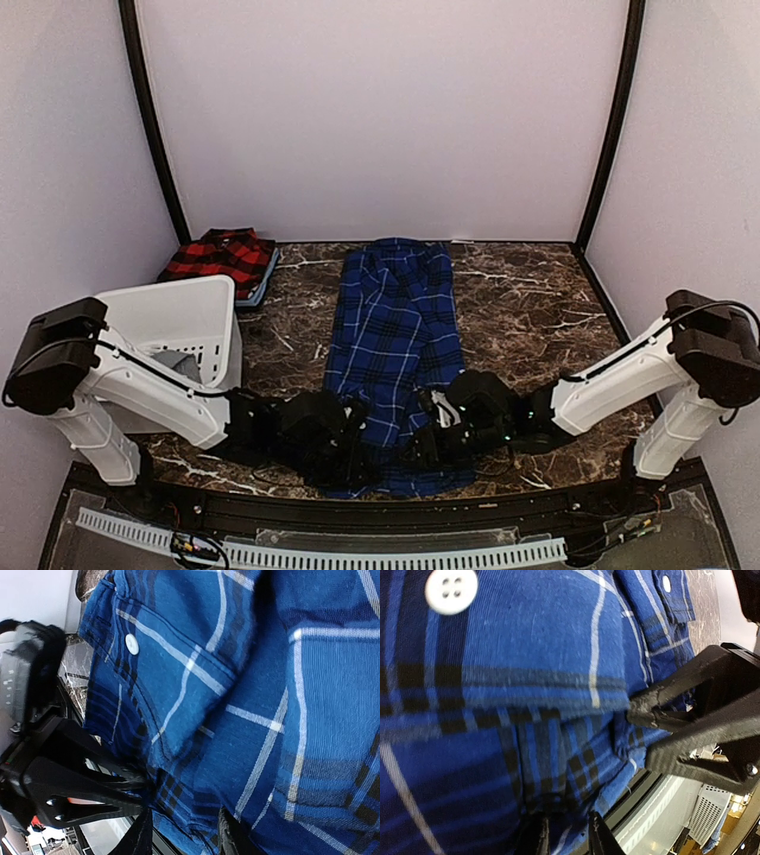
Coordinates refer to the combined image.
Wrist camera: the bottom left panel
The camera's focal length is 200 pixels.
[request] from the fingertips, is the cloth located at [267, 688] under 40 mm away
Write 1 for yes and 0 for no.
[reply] 0
